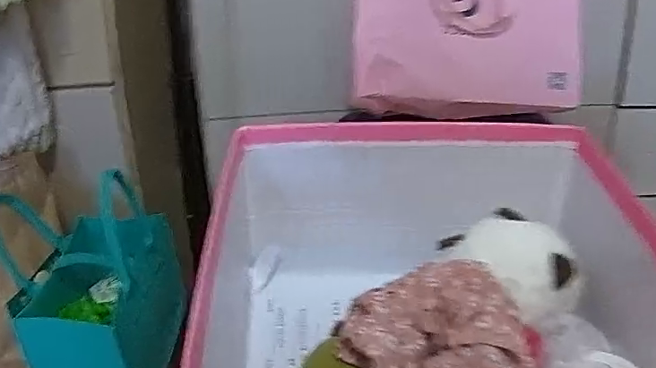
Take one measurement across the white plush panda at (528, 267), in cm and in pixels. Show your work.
Physical size ≈ 7.2 cm
Edges: (471, 226), (578, 303)
Size in pixels = √((578 − 471)² + (303 − 226)²) = 132 px
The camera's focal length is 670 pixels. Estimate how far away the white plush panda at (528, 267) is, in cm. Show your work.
Depth = focal length × physical size ÷ size in pixels = 670 × 7.2 ÷ 132 = 36.5 cm
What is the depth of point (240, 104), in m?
1.01
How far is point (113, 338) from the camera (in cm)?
81.7
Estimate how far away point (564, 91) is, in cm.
89.7
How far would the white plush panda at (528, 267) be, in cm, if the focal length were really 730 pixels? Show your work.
Depth = focal length × physical size ÷ size in pixels = 730 × 7.2 ÷ 132 = 39.8 cm
